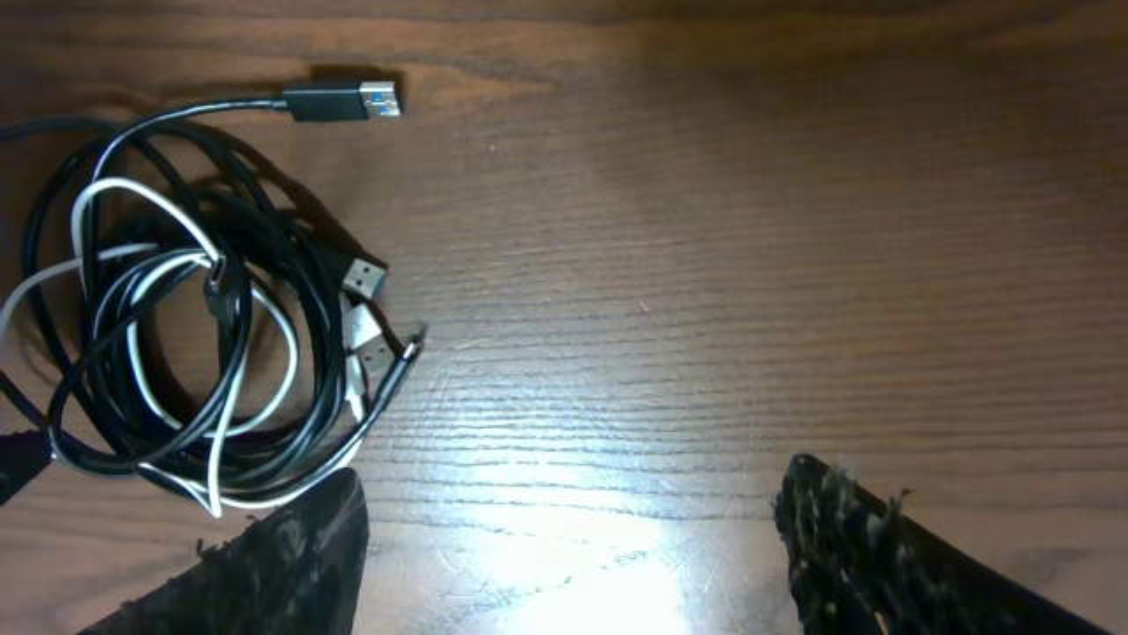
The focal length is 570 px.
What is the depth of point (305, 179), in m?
0.219
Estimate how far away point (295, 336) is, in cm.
22.9
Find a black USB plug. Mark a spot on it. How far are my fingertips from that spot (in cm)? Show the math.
Where the fingertips would meet: at (557, 525), depth ≈ 9.5 cm
Black USB plug: at (326, 99), depth ≈ 20.7 cm
Ahead = object depth - fingertip depth = 20.7 - 9.5 = 11.2 cm
Right of the fingertips ≈ -8.4 cm
Down from the fingertips ≈ -11.3 cm
Total distance = sqrt(ahead^2 + right^2 + down^2) = sqrt(11.2^2 + (-8.4)^2 + (-11.3)^2) = 18.0 cm
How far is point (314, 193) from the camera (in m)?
0.220
